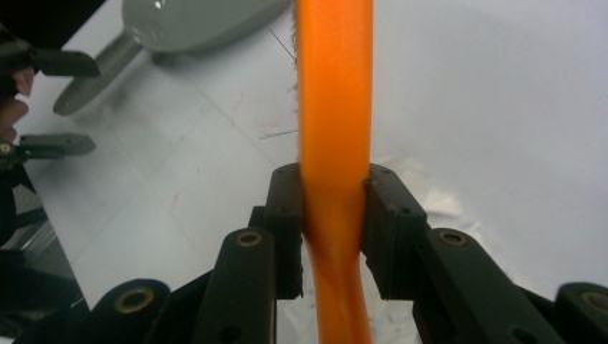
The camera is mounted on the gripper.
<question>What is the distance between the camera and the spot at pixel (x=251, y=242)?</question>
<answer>70 millimetres.</answer>
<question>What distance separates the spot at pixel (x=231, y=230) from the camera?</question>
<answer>239 millimetres.</answer>
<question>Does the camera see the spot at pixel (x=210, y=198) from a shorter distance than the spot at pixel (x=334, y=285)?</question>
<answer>No.</answer>
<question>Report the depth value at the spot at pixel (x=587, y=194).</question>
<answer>171 millimetres.</answer>
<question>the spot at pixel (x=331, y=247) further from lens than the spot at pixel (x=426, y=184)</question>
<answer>No.</answer>
